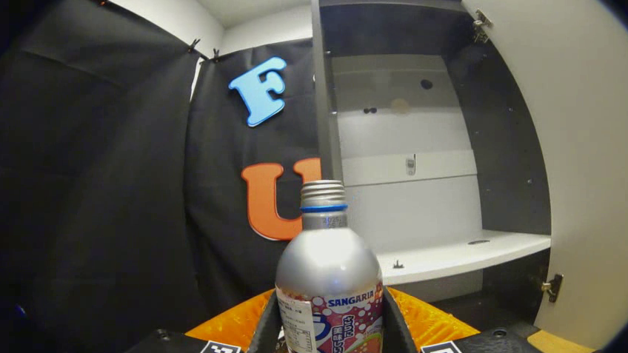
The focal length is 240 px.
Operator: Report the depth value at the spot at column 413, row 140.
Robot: 54.0 cm or so.
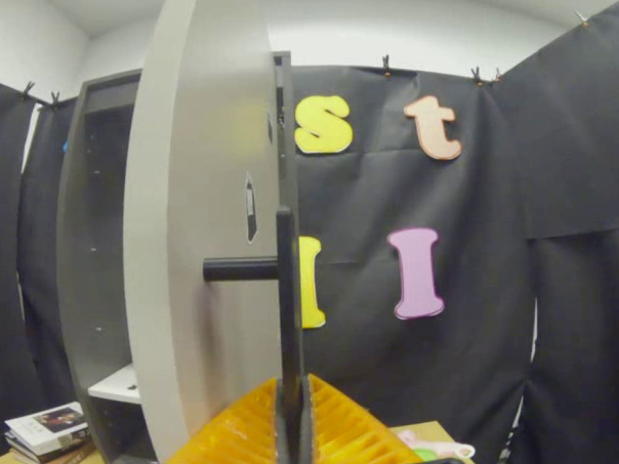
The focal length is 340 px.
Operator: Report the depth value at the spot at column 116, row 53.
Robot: 148.1 cm or so.
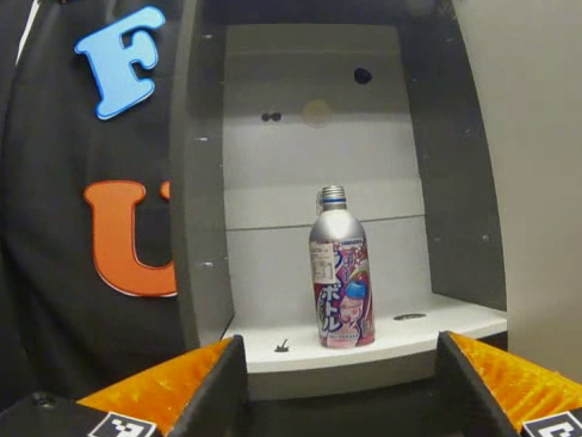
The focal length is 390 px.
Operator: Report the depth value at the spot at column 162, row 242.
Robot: 79.3 cm or so.
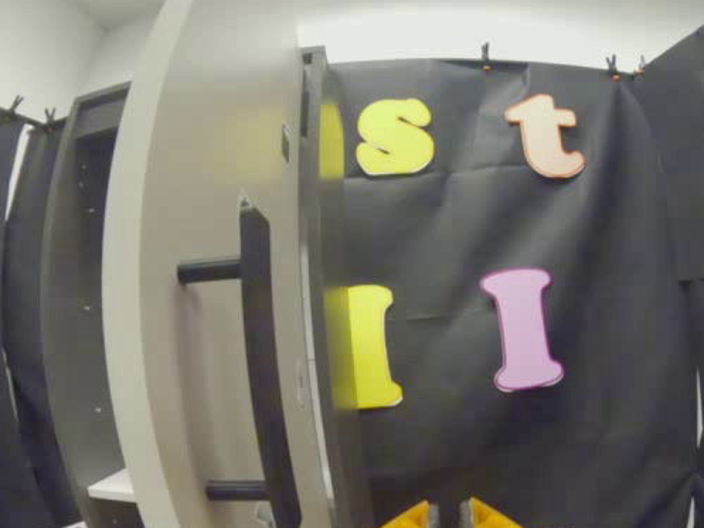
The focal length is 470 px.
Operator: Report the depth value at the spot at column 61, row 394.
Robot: 52.8 cm or so.
